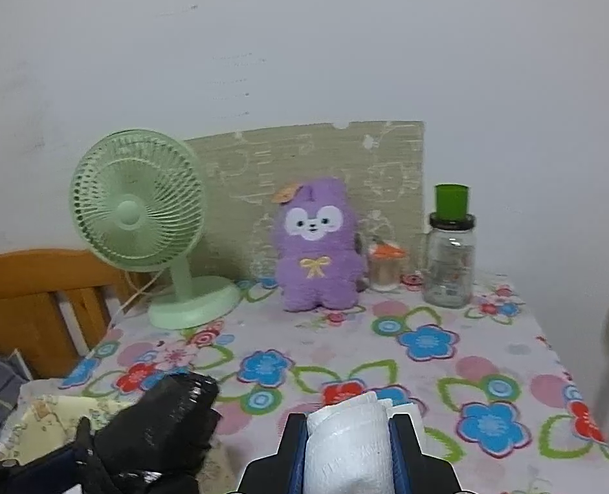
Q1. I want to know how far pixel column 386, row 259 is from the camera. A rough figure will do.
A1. Around 64 centimetres.

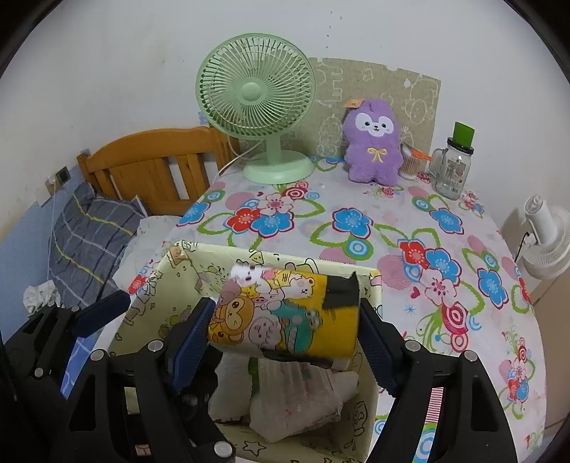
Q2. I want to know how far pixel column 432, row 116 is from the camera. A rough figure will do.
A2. Around 41 centimetres.

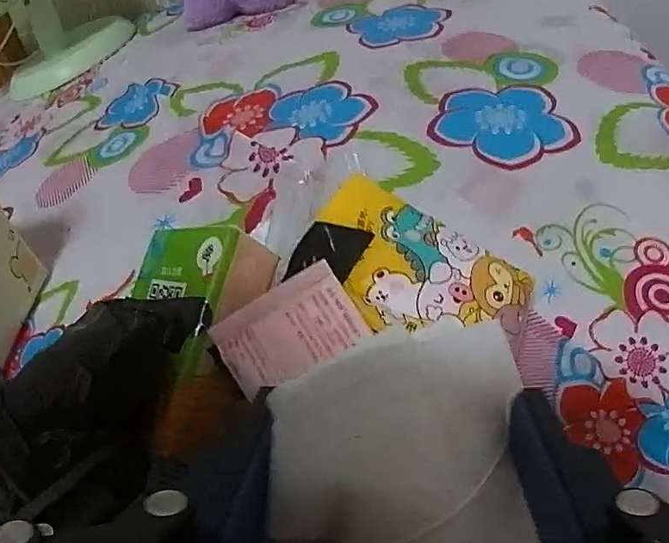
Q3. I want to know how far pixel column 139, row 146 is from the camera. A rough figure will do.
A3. Around 34 centimetres.

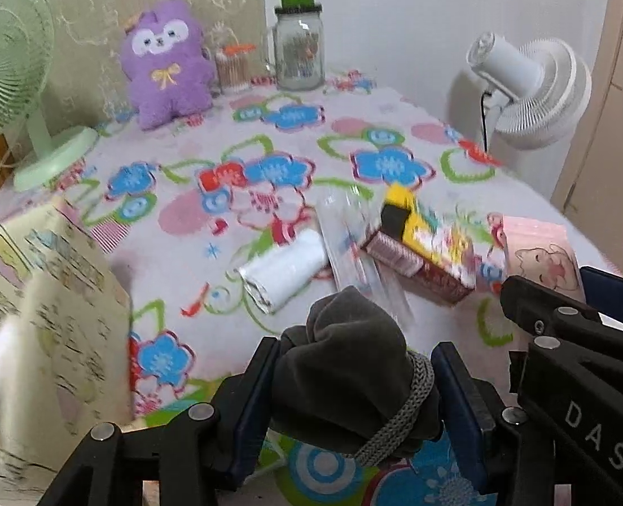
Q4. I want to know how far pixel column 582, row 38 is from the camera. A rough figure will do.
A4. Around 68 centimetres.

